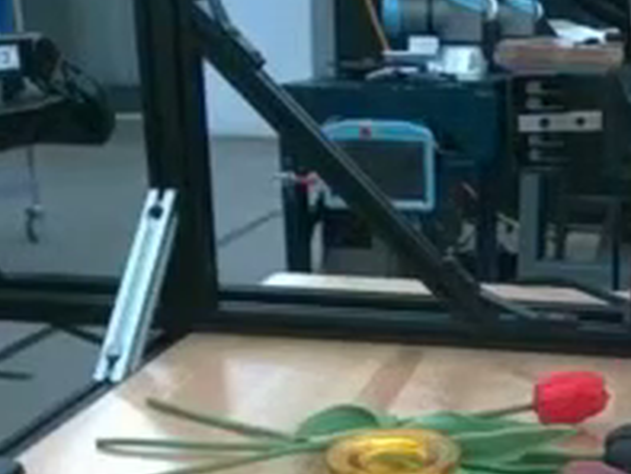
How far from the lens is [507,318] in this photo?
2.438 ft

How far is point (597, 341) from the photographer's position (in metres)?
0.72

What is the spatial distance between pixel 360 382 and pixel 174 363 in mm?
135

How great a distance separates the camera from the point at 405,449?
345 millimetres

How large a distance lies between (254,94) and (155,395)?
0.727 ft

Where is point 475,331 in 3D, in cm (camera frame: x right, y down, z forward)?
(11.7, 6.8, 75.1)

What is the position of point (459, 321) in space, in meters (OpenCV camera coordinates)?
(0.106, 0.062, 0.759)

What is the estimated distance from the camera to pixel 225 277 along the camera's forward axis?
4.32 m

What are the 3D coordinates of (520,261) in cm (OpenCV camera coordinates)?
(58.6, 6.5, 294.1)

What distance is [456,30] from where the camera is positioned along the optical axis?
110.43 inches

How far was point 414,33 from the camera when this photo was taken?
2.85 metres

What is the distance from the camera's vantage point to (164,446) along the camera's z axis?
1.969 ft

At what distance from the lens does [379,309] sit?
31.85 inches

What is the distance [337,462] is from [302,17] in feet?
17.24

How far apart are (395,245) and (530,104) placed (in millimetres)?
178

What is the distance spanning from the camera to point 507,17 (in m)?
3.16
